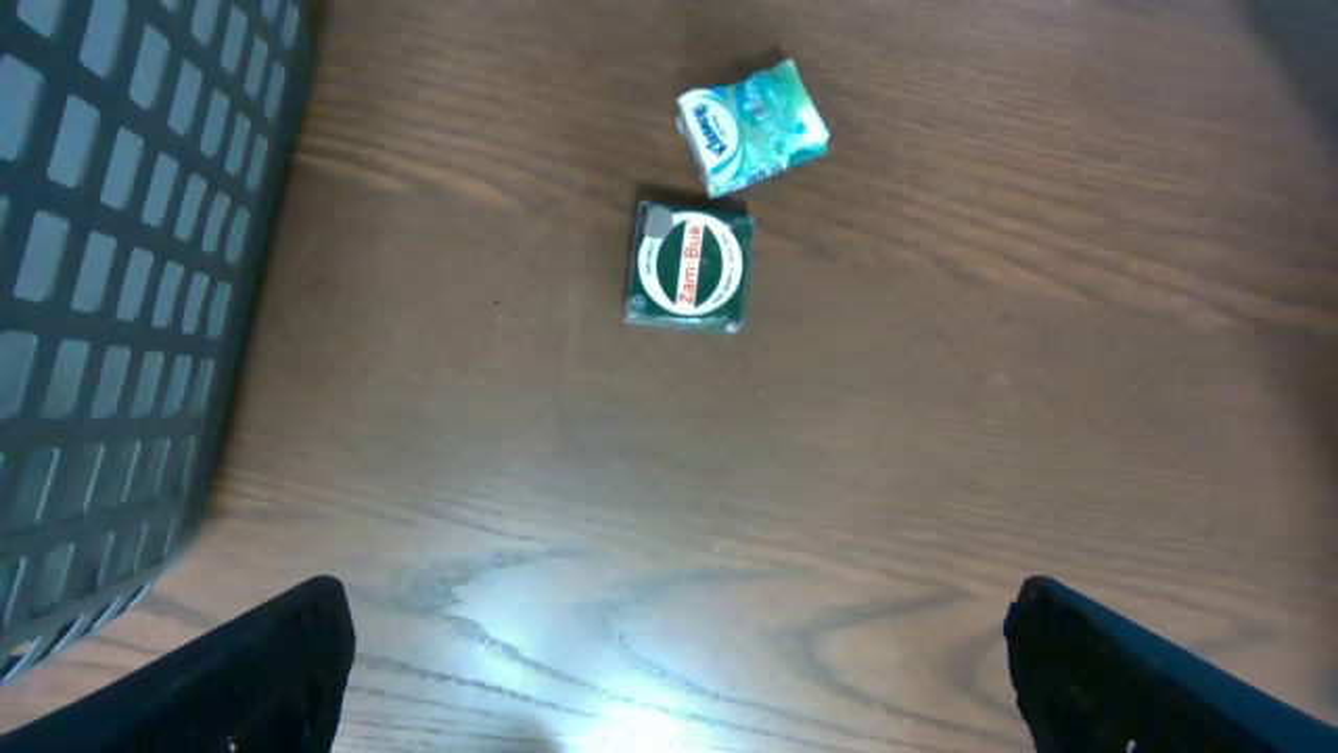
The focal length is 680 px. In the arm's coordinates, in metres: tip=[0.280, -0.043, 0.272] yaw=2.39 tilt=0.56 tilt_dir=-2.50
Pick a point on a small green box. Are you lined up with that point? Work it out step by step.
Small green box: pixel (690, 266)
Where the gripper would land: (614, 487)
Error right in the picture ≈ 0.037 m
Error up in the picture ≈ 0.118 m
Picture right, in the arm's axes = (cos(yaw), sin(yaw)) = (cos(2.39), sin(2.39)) = (-0.731, 0.683)
Picture up, in the arm's axes = (-sin(yaw), cos(yaw)) = (-0.683, -0.731)
Move = error right * picture right + error up * picture up = 0.037 * (-0.731, 0.683) + 0.118 * (-0.683, -0.731) = (-0.108, -0.061) m
Target = tip + move = (0.280, -0.043) + (-0.108, -0.061) = (0.172, -0.104) m
Distance to move = sqrt((-0.108)^2 + (-0.061)^2) = 0.124 m
Lined up (within 0.02 m)? 0.124 >= 0.02, so no
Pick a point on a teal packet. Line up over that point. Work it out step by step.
Teal packet: pixel (753, 126)
Where the gripper would land: (614, 487)
Error right in the picture ≈ 0.067 m
Error up in the picture ≈ 0.192 m
Picture right, in the arm's axes = (cos(yaw), sin(yaw)) = (cos(2.39), sin(2.39)) = (-0.731, 0.683)
Picture up, in the arm's axes = (-sin(yaw), cos(yaw)) = (-0.683, -0.731)
Move = error right * picture right + error up * picture up = 0.067 * (-0.731, 0.683) + 0.192 * (-0.683, -0.731) = (-0.180, -0.095) m
Target = tip + move = (0.280, -0.043) + (-0.180, -0.095) = (0.100, -0.138) m
Distance to move = sqrt((-0.180)^2 + (-0.095)^2) = 0.204 m
Lined up already (within 0.02 m)? 0.204 >= 0.02, so no
